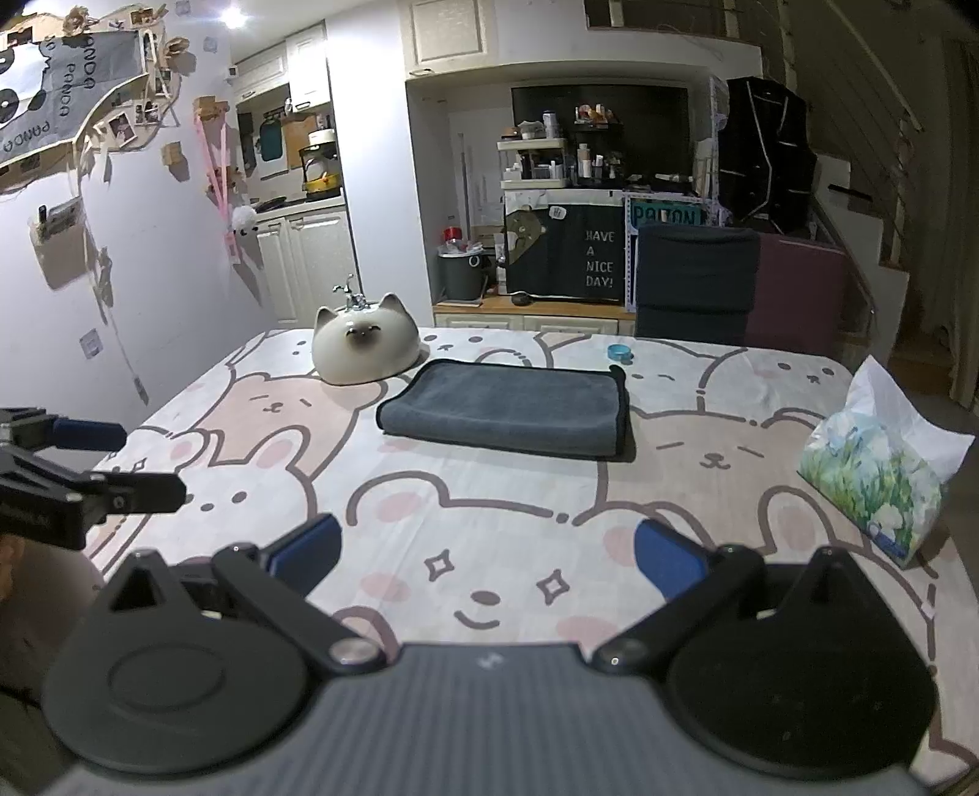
width of the white cat-shaped ceramic basin?
[1] 0.114 m [2] 0.229 m

1

When you look at this picture and think about how far things are from the camera, which would you say is nearer, the grey towel at pixel (508, 407) or the floral tissue pack?
[1] the floral tissue pack [2] the grey towel

1

What's the length of the vector from the floral tissue pack at pixel (875, 457) to the white cat-shaped ceramic basin at pixel (358, 343)?
[1] 1.316 m [2] 0.181 m [3] 0.680 m [4] 0.351 m

3

